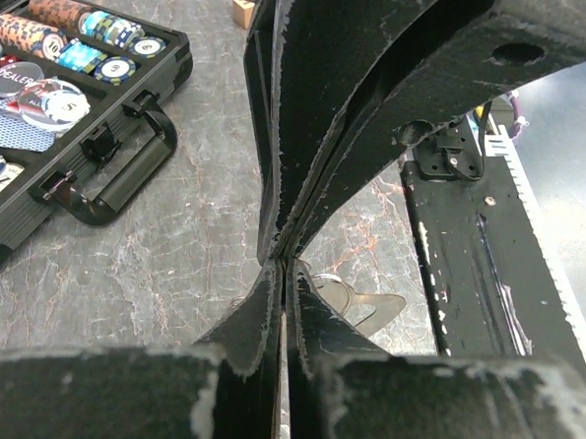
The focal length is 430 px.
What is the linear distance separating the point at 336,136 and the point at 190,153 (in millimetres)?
373

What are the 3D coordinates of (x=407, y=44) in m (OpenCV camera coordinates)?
(0.021, -0.033, 0.079)

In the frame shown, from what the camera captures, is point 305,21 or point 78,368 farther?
point 305,21

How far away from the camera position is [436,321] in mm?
366

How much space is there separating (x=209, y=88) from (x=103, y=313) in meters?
0.29

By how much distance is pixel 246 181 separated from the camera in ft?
1.43

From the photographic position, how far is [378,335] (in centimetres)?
35.7

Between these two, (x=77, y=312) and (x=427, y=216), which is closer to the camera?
(x=77, y=312)

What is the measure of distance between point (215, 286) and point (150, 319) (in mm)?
59

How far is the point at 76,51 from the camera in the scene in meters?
0.44

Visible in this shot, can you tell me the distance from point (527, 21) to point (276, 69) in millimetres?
43

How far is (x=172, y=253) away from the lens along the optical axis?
0.39m

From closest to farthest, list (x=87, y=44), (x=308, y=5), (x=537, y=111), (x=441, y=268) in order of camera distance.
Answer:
(x=308, y=5), (x=441, y=268), (x=87, y=44), (x=537, y=111)

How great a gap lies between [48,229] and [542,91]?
583 millimetres

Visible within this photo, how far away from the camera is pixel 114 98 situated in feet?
1.33

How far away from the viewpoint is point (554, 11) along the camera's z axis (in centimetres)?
6.0

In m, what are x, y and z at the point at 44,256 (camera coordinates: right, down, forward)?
(-0.223, 0.033, 0.379)

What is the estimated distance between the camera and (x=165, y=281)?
37.2cm

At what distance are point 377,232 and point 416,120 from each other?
323 mm

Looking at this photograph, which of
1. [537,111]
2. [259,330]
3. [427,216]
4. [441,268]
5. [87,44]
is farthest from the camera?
[537,111]

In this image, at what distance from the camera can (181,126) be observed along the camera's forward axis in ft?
1.54

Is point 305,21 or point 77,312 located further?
point 77,312

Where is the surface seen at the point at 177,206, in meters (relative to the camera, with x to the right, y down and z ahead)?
(-0.112, -0.013, 0.415)
